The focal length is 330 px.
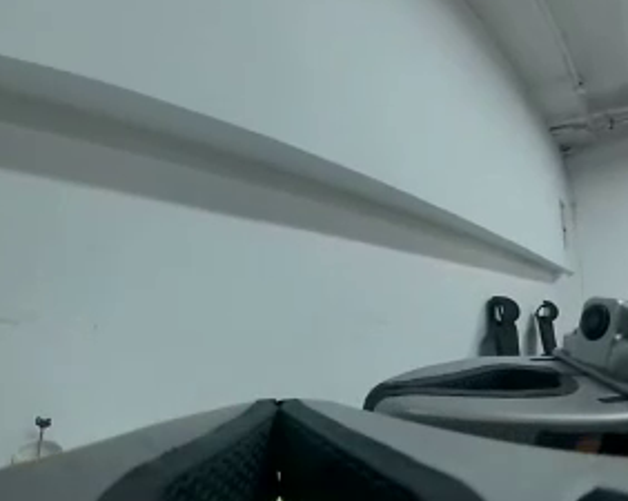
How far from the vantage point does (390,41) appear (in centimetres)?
125.0

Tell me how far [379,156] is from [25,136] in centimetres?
99.5

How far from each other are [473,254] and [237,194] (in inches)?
59.71

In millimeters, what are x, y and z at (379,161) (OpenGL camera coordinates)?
(219, 292, -1086)

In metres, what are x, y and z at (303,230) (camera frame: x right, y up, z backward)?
(-0.030, 0.062, -1.041)

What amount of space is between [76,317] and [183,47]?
25.22 inches

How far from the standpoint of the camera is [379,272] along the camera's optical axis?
1282 mm

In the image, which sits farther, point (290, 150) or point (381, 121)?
point (381, 121)

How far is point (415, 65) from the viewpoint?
1.367 metres

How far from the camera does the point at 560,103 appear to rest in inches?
126.29

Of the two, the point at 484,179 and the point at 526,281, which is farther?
the point at 526,281

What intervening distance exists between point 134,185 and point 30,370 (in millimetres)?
468

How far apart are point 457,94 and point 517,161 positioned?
39.53 inches

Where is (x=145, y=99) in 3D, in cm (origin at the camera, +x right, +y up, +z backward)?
(-34.0, 31.2, -59.8)

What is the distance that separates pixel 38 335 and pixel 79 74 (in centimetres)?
53.0

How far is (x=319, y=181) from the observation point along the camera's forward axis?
1.078m

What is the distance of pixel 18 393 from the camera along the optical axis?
1.658 feet

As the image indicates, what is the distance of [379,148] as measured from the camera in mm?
1098

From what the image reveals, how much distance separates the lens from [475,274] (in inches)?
74.10

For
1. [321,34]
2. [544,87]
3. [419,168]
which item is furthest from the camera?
[544,87]

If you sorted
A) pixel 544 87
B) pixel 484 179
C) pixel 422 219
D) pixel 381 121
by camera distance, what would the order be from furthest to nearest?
pixel 544 87, pixel 484 179, pixel 422 219, pixel 381 121

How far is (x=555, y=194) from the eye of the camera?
331.5 centimetres
